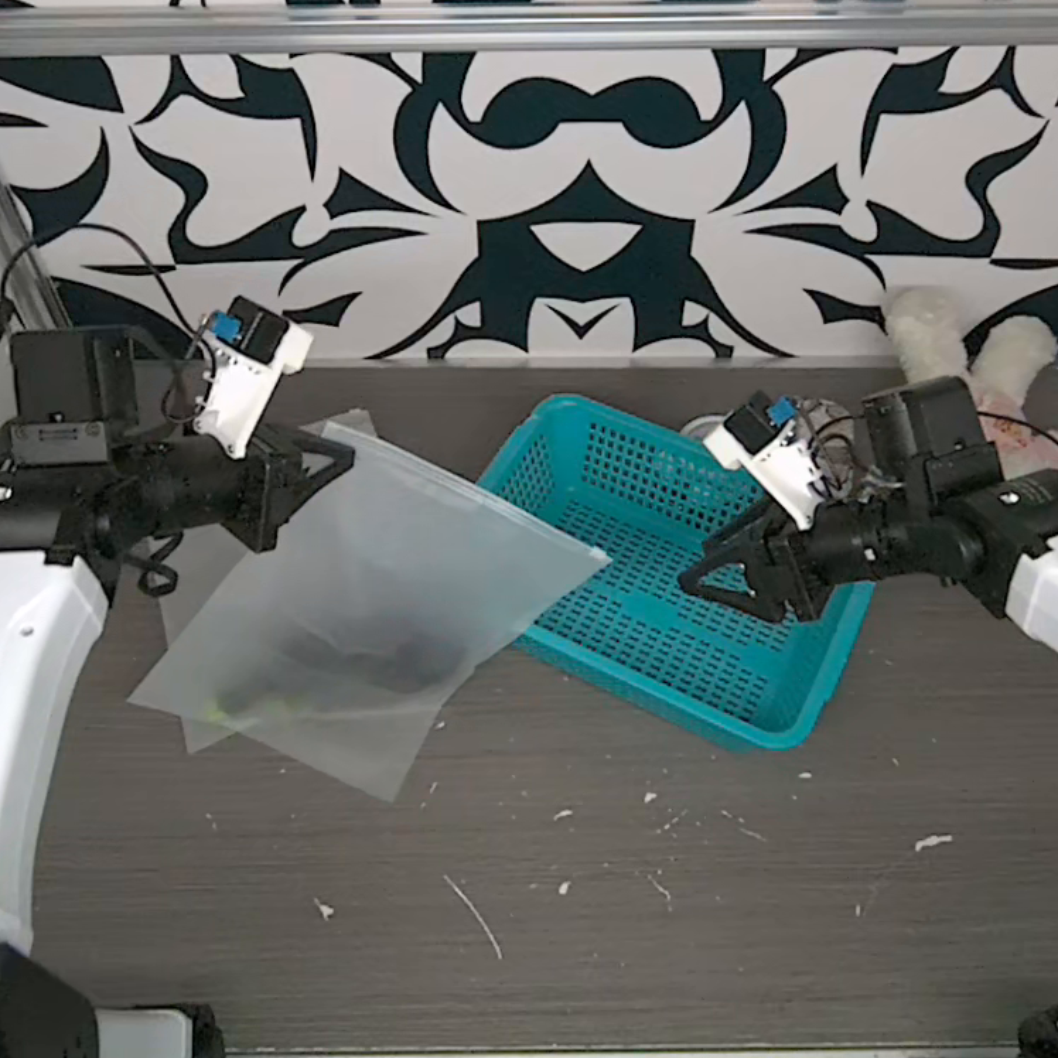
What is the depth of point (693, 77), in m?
1.01
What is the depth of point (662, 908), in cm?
85.3
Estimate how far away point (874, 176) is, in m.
1.09
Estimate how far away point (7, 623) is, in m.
0.48
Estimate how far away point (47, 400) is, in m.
0.57
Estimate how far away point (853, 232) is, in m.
1.14
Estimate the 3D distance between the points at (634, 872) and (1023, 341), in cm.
69.1
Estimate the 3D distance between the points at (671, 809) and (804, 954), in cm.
14.8
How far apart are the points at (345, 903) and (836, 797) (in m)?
0.42
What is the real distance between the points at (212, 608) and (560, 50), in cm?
58.0
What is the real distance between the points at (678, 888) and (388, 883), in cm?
23.5
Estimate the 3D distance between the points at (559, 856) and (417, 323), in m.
0.62
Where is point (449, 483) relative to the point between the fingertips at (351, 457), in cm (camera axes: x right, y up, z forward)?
6.5, -1.8, 3.3
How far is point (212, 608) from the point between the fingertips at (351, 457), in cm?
18.2
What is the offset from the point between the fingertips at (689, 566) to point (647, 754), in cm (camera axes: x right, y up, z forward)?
-1.7, -17.6, 14.2
